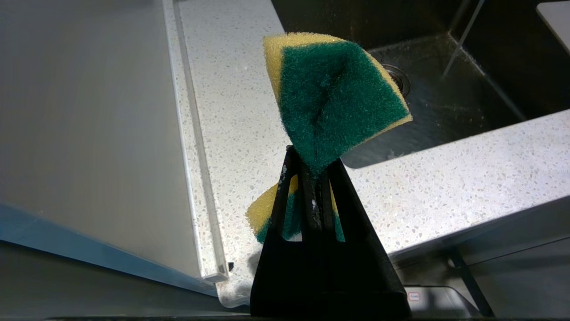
Query: Let me know the depth of the surface at <172, 61>.
Result: ~365 millimetres
Query: Let me know the depth of the surface at <377, 20>.
Result: ~662 millimetres
Query: Let me know the depth of the surface at <566, 298>.
Result: ~710 millimetres
Query: Let me know the depth of the surface at <474, 76>.
Result: ~703 millimetres
Query: Let me know the depth of the surface at <456, 64>.
Result: ~720 millimetres
Query: Let me know the depth of the surface at <567, 85>.
Result: ~541 millimetres
Query: what is distance of the surface at <430, 64> to the camera
Result: ~721 millimetres
Query: How far off is the surface at <377, 20> from the surface at <567, 85>?
Result: ~390 millimetres
